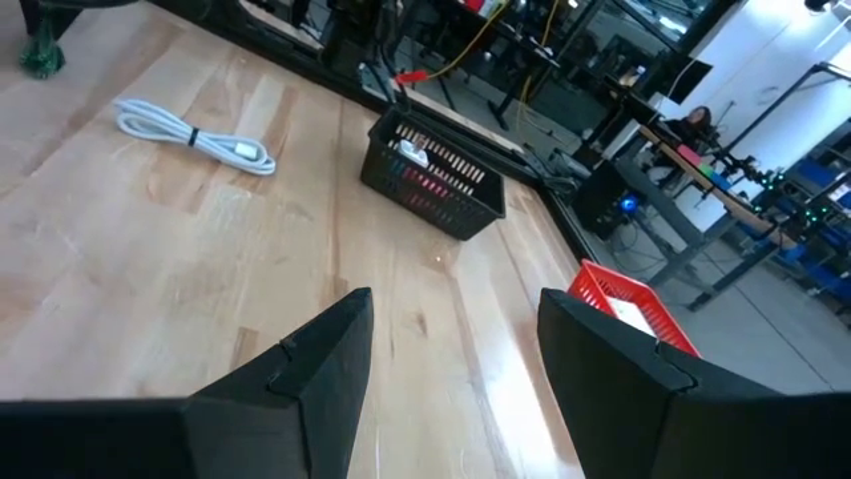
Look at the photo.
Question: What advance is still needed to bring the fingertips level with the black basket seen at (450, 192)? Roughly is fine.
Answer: approximately 31 centimeters

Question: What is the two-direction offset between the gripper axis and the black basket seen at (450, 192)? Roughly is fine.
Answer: 1 centimeter right / 5 centimeters down

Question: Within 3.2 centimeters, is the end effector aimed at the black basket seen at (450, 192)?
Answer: no

